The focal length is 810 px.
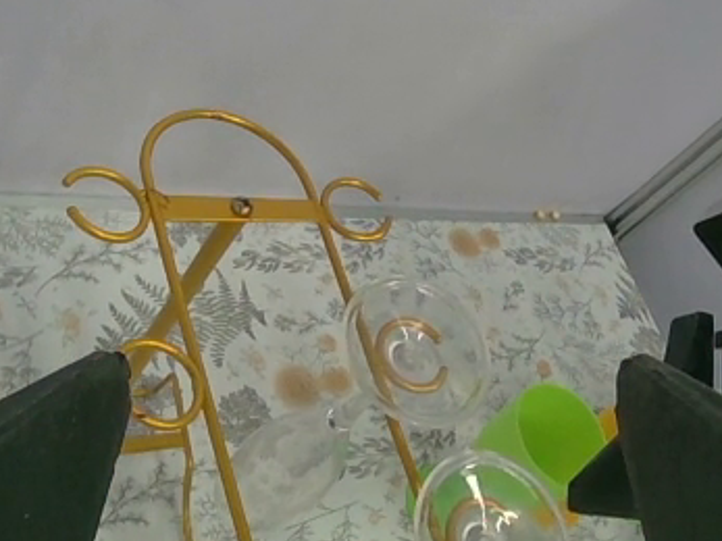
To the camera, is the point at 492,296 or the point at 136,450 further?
the point at 492,296

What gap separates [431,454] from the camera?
28.71 inches

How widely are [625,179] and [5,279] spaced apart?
28.42 inches

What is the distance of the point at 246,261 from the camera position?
75.2cm

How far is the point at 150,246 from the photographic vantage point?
0.713m

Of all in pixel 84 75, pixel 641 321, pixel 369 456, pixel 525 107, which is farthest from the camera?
pixel 641 321

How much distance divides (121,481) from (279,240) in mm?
280

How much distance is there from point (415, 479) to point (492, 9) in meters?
0.464

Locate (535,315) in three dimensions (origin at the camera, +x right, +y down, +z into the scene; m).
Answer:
(0.195, 0.050, 0.896)

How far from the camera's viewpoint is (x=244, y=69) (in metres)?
0.640

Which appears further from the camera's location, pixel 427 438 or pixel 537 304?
pixel 537 304

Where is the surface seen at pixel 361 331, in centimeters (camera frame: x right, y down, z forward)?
(0.0, 2.5, 33.7)

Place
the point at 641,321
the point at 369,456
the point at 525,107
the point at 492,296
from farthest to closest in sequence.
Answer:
the point at 641,321
the point at 492,296
the point at 525,107
the point at 369,456

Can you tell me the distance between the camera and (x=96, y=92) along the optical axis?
61.6 cm

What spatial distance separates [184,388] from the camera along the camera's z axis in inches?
25.80

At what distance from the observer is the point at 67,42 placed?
22.25 inches

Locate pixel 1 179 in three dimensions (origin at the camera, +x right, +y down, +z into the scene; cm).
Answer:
(-29.5, -7.4, 67.0)

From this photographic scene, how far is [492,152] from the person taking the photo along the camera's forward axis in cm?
85.7

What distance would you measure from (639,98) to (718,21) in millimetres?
113

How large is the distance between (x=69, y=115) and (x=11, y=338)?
17.5cm

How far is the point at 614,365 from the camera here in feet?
2.987

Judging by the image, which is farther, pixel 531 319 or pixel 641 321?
pixel 641 321

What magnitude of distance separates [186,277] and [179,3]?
265 mm
